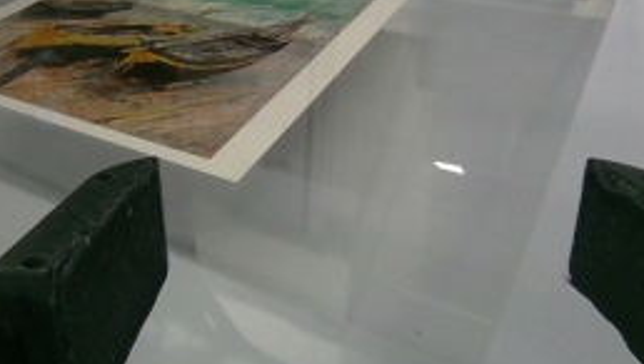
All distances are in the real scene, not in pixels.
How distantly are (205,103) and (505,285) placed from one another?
11.0 cm

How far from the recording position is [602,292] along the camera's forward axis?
0.303ft

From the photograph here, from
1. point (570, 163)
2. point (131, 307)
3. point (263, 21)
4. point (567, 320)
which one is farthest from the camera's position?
point (263, 21)

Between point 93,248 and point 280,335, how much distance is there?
110mm

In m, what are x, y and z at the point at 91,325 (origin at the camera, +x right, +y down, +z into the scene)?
(-0.030, 0.019, 0.072)

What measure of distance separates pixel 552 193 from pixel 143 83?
0.145m

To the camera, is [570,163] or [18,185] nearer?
[570,163]

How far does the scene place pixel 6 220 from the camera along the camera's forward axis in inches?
8.87

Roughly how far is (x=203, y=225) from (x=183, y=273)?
0.020 metres

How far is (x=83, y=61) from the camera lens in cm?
20.2

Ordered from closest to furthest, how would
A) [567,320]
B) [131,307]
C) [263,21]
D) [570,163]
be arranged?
[131,307] → [567,320] → [570,163] → [263,21]

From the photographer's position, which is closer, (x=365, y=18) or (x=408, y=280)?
(x=408, y=280)

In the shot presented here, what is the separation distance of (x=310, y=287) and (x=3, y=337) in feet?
0.402

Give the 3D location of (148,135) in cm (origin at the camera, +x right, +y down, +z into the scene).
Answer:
(-5.2, -1.4, 16.2)

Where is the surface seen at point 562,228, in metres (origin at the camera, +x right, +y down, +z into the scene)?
(0.078, 0.015, 0.177)

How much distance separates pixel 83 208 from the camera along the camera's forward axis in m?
0.079

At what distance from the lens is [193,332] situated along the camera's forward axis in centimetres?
18.0

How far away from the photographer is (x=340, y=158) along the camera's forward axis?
0.211 metres

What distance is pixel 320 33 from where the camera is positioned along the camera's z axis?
0.207m

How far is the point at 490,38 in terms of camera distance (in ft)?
0.767

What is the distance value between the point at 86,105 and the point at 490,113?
0.147m

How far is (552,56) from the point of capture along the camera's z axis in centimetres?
22.1

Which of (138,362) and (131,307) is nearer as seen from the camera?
(131,307)
